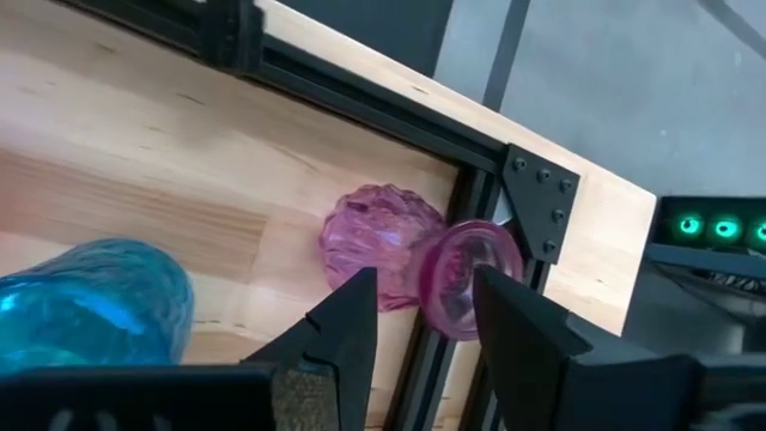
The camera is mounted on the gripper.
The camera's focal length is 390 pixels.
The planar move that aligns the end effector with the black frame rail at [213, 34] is 8.4 cm left and 7.0 cm up.
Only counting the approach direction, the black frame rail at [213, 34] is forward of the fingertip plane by 8.0 cm.
